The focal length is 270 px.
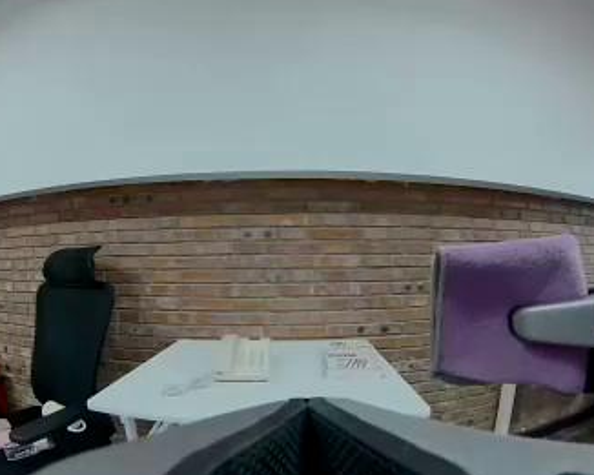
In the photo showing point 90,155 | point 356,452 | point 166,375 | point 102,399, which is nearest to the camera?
point 356,452

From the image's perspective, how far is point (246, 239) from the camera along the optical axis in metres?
1.147

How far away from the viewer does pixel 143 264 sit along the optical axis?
1.124 meters

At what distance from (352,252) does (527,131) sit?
1.069m

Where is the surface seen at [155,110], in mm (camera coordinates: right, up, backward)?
(-588, 544, -1048)

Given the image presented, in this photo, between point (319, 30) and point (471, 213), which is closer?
point (319, 30)

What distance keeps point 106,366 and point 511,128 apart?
221.9 centimetres

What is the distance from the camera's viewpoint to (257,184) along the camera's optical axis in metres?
1.174

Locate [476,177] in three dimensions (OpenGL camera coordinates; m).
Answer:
(0.769, 0.273, -1.061)

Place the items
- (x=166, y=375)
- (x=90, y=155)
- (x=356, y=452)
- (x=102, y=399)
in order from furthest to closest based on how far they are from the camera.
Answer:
(x=90, y=155), (x=166, y=375), (x=102, y=399), (x=356, y=452)

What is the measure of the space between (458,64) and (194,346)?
171.0 cm

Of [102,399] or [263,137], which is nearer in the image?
[102,399]

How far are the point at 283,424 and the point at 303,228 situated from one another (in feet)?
3.536

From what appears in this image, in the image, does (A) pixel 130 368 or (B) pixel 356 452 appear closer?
(B) pixel 356 452

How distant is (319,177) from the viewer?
3.532 ft

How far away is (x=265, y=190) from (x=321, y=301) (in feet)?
1.738

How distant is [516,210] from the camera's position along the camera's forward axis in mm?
1200

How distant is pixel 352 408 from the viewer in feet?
0.306

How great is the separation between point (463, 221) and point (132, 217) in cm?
152.8

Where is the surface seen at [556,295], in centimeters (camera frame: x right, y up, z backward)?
(18.3, -3.7, -14.8)

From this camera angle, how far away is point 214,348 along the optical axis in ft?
3.231

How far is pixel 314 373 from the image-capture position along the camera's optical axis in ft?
2.439

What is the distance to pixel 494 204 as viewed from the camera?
1.198 metres
